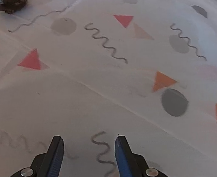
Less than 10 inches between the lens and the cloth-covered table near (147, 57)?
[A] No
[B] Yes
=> [B]
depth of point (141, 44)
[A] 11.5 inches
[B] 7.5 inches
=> [B]
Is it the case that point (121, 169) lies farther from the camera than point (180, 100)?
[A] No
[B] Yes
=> [A]
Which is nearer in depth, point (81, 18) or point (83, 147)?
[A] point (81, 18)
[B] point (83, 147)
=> [B]
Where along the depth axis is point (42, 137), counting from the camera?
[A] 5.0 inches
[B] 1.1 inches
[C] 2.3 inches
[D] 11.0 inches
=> [A]
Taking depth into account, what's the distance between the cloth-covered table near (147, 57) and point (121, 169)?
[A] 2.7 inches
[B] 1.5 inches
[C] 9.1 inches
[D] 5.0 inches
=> [D]
